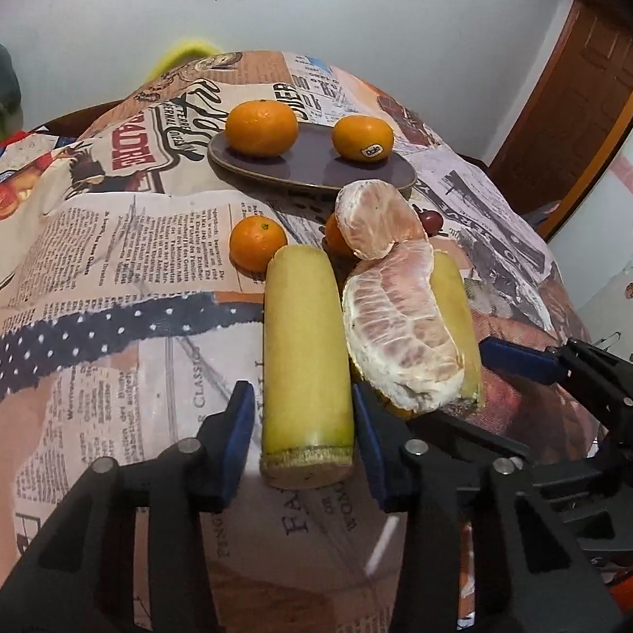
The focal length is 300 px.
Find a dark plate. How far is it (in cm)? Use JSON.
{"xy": [304, 170], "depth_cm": 24.4}
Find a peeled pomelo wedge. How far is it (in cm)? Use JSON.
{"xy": [401, 331], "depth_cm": 12.7}
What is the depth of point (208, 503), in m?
0.06
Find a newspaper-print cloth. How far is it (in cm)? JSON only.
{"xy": [108, 272], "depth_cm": 13.9}
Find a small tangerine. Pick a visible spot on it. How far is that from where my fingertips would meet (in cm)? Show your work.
Where the fingertips would meet: pixel (304, 392), depth ≈ 13.1 cm
Small tangerine: pixel (257, 243), depth ≈ 15.7 cm
Ahead = object depth - fingertip depth = 15.7 - 13.1 = 2.6 cm
Right of the fingertips ≈ -2.5 cm
Down from the fingertips ≈ -7.3 cm
Distance = √(ahead² + right² + down²) = √(2.6² + (-2.5)² + (-7.3)²) = 8.1 cm
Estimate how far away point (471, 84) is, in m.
1.26
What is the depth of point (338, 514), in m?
0.10
